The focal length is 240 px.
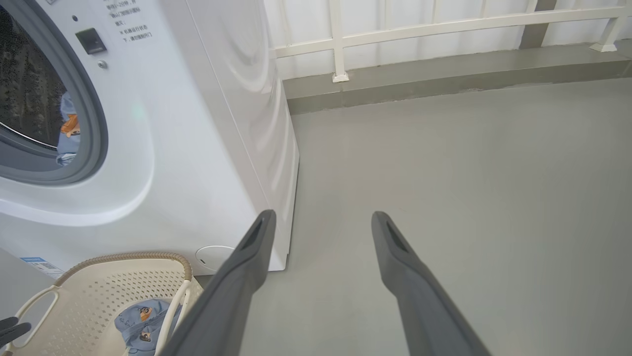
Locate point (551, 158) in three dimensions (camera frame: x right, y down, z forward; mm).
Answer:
(613, -50, 611)

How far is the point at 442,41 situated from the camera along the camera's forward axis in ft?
3.350

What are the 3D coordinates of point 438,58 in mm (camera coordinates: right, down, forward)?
(546, -528, 1064)

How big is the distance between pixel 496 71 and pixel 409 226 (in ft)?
2.544

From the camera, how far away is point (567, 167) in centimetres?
57.7

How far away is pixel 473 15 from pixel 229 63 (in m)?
1.029

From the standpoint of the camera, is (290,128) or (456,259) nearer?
(456,259)

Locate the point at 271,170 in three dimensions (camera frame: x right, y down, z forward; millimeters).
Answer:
(-81, -13, 460)

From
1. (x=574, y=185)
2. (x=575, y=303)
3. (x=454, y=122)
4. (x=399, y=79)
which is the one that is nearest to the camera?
(x=575, y=303)

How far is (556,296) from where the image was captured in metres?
0.381

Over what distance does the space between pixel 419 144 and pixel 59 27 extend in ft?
2.543

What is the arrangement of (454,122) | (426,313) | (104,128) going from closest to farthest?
(426,313)
(104,128)
(454,122)

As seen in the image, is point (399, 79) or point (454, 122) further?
point (399, 79)

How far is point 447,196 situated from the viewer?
579 mm

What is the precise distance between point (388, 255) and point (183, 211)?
362mm

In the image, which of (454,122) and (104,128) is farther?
(454,122)

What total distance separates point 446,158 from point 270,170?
50.2 centimetres

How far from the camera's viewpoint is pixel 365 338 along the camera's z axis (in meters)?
0.389

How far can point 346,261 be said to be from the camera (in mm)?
498

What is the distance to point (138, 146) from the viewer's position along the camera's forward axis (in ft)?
0.999

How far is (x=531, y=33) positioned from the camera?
96.6 centimetres

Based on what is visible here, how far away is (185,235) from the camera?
41.0 centimetres

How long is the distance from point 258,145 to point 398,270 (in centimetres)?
34.9
